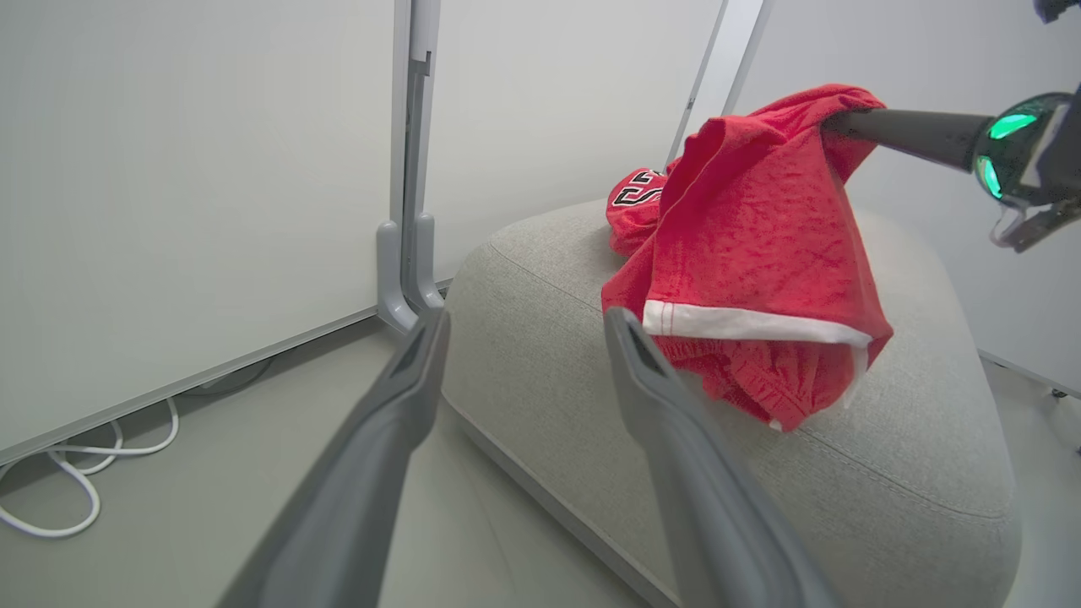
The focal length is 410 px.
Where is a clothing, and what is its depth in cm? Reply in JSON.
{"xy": [745, 281], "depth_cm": 22.9}
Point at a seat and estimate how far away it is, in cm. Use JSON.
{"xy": [888, 478], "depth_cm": 27.2}
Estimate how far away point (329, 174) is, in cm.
57.3
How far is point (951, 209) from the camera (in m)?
1.02
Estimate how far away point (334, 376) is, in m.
0.70
